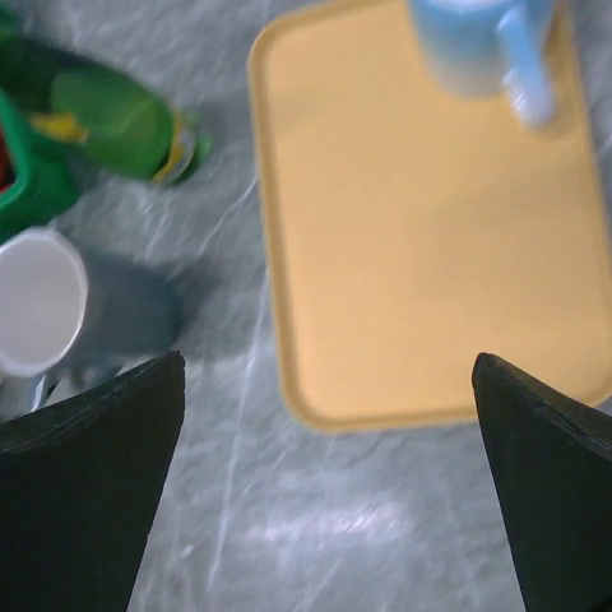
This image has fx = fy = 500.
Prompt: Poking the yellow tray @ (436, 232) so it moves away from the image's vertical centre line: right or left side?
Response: left

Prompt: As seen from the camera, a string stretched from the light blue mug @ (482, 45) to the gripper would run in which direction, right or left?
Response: left

